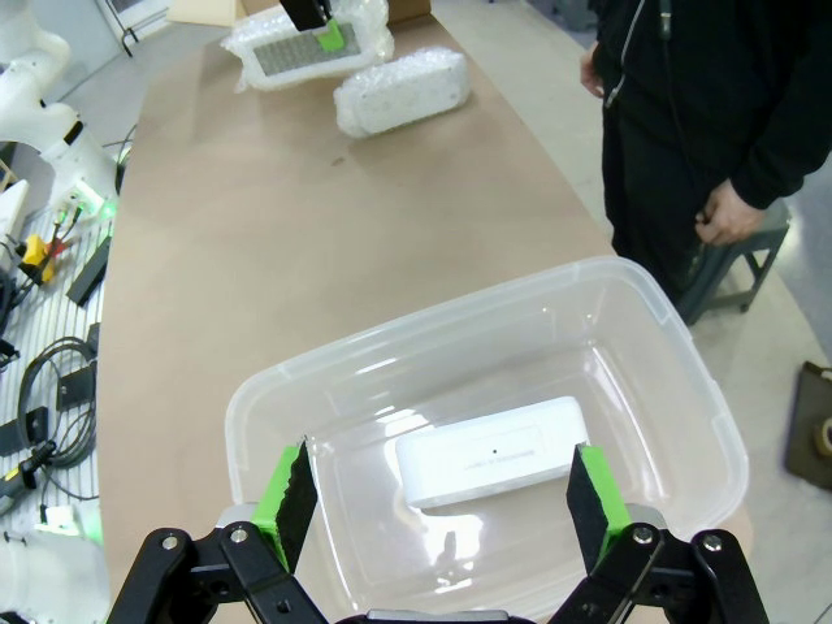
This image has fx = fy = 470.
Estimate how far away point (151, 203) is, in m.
0.605
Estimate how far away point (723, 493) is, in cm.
25.0
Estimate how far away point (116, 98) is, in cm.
269.3
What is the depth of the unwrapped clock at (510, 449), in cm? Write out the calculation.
Physical size ≈ 13.1 cm
Endpoints: (401, 476), (587, 431)
Size in pixels = √((587 - 401)² + (476 - 431)²) = 191 px
Distance from the camera = focal length × physical size / size in pixels = 470 × 13.1 / 191 = 32.2 cm
